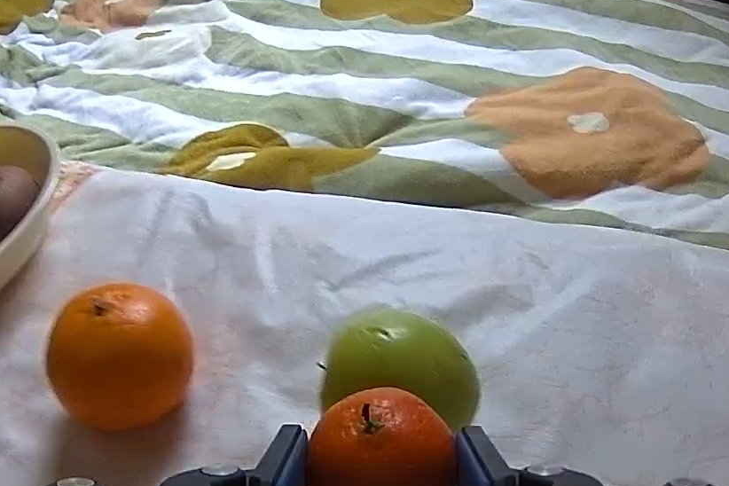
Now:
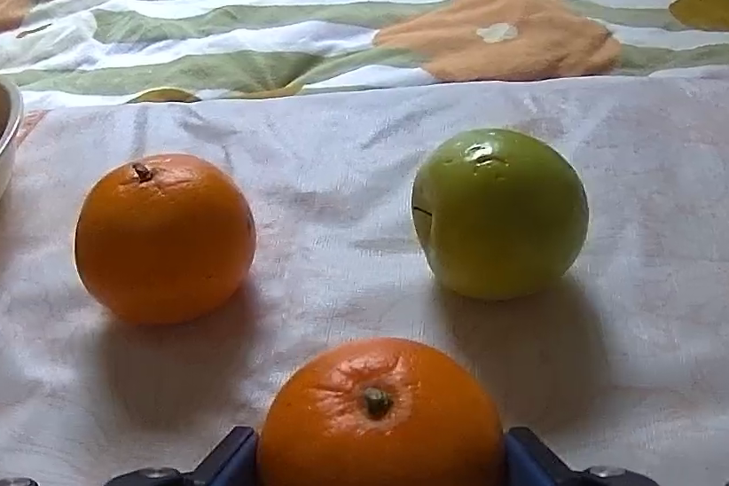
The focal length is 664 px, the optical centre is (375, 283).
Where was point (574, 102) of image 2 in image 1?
[559, 268]
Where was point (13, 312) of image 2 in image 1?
[6, 377]
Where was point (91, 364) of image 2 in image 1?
[51, 439]
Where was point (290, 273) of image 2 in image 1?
[222, 407]
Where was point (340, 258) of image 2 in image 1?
[269, 400]
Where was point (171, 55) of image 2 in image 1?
[272, 88]
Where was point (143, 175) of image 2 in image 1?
[99, 309]
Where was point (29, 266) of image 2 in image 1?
[30, 336]
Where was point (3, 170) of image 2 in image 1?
[32, 236]
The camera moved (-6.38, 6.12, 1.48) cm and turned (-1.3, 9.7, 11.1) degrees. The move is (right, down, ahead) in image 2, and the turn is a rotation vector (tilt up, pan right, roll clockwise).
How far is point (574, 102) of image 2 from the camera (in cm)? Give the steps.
In image 1: (559, 268)
Lens distortion: too large to triangulate
Depth ~ 29.5 cm
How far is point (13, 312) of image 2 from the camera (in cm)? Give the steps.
In image 1: (6, 377)
Lens distortion: too large to triangulate
Depth ~ 22.3 cm
